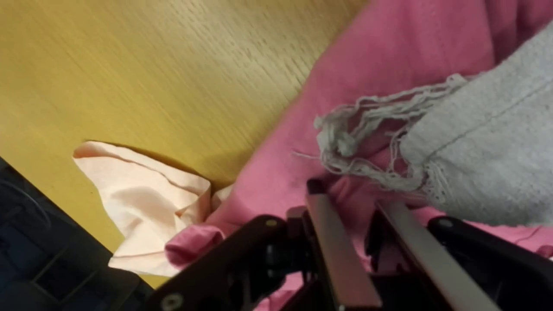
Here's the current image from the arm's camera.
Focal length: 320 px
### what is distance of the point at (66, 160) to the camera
11.6 in

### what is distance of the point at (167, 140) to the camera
9.2 in

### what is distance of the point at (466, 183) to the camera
5.1 in

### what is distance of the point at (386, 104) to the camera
5.7 in

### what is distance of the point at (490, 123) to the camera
4.7 in

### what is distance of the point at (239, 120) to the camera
7.9 in

